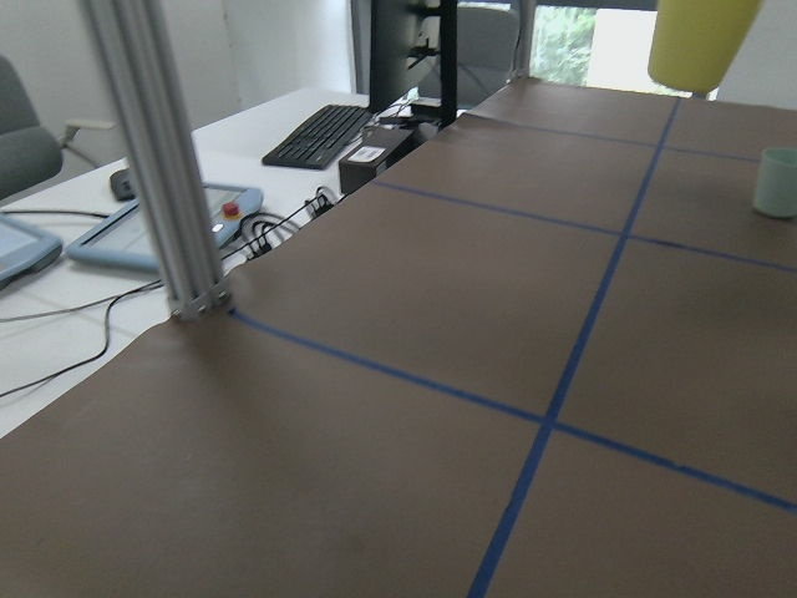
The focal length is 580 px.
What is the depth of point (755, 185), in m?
0.921
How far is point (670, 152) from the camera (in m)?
1.039
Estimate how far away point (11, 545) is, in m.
0.401
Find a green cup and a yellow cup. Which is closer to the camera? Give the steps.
Green cup: at (776, 189), depth ≈ 81.0 cm
Yellow cup: at (699, 36), depth ≈ 43.8 cm
Compare the depths: 43.8 < 81.0
Closer: yellow cup
